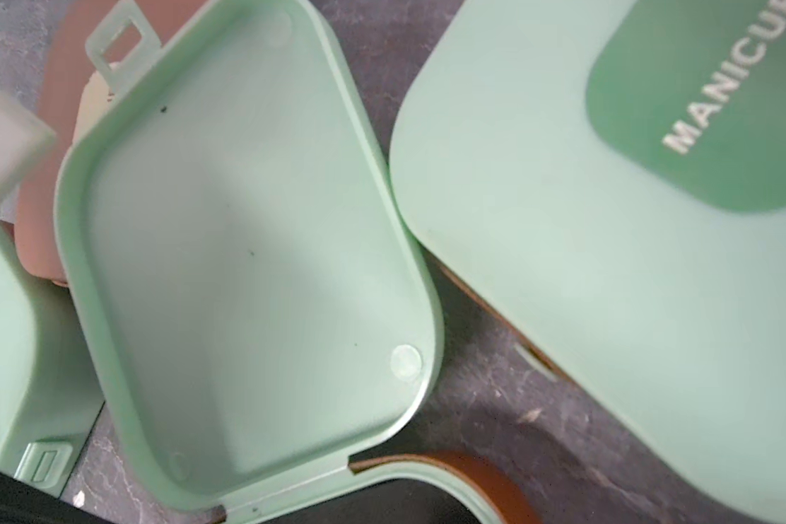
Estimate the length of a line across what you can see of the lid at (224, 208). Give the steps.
Actual size ≈ 11.8 cm
Opposite edges: (169, 42), (313, 477)
Size in the image = √((313 − 169)² + (477 − 42)²) = 458 px
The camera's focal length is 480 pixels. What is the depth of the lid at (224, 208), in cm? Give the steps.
Distance = focal length × actual size / size in the image = 480 × 11.8 / 458 = 12.4 cm
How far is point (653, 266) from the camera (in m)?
0.077
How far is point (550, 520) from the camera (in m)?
0.105
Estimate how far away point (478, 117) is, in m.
0.096
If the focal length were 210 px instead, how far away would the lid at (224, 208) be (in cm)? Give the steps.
Distance = focal length × actual size / size in the image = 210 × 11.8 / 458 = 5.4 cm
